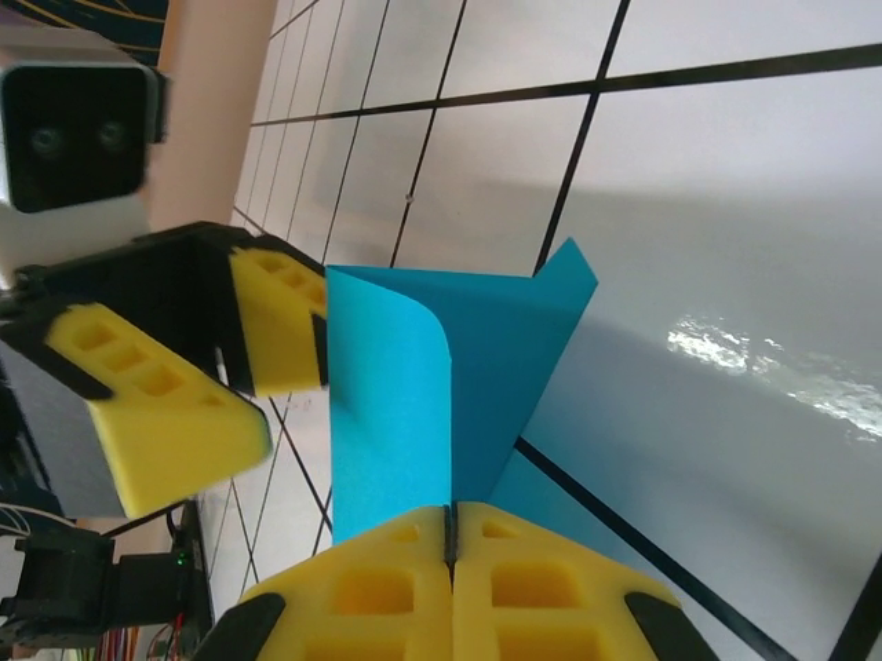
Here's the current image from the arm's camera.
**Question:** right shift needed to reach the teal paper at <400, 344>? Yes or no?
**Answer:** no

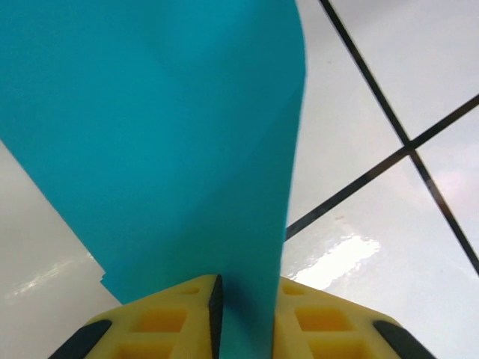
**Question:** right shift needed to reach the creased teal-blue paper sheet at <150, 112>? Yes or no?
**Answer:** no

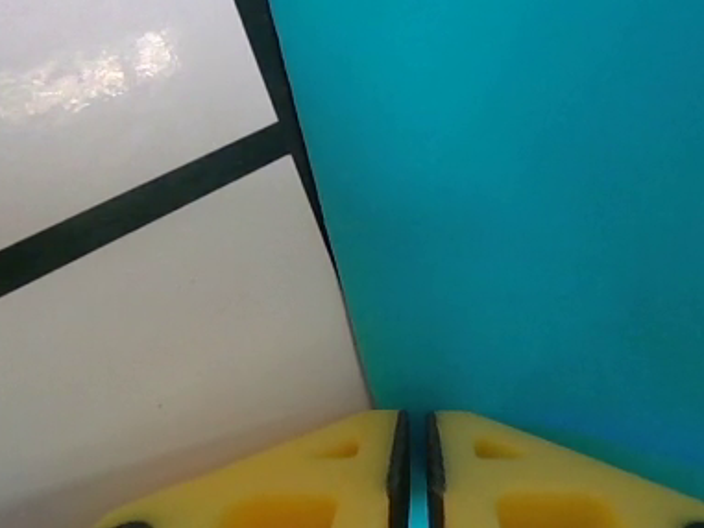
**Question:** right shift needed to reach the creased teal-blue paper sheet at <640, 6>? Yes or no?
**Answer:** yes

